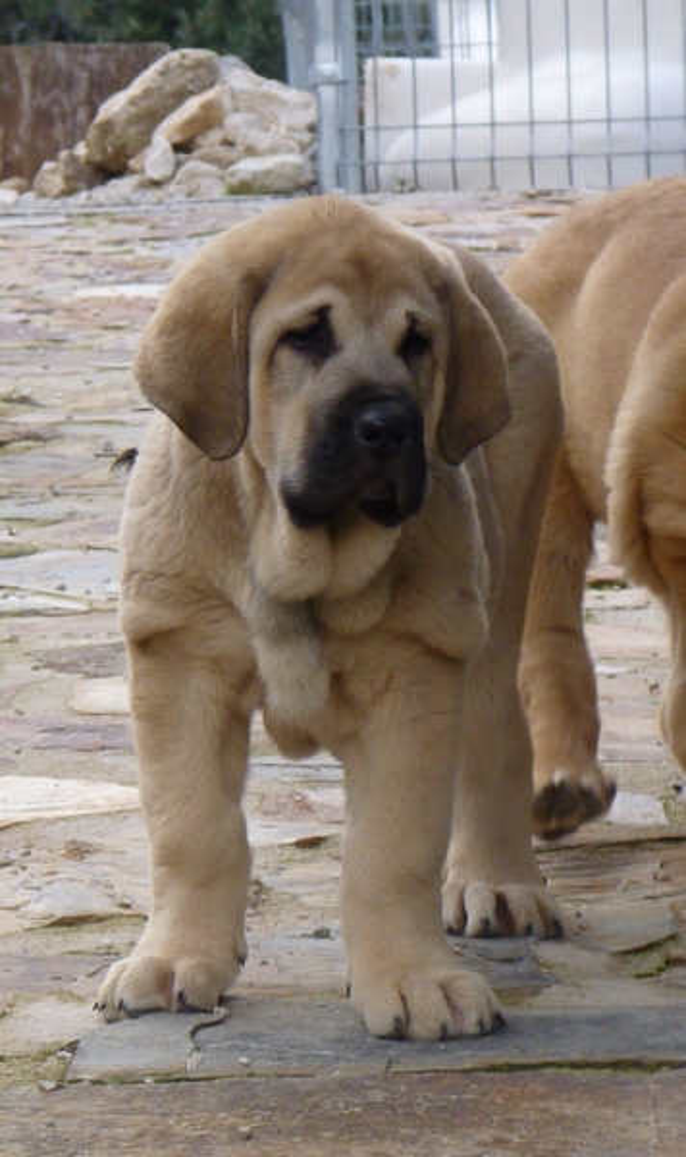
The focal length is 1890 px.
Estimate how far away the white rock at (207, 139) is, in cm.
1493.0
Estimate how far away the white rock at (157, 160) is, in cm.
1468.8
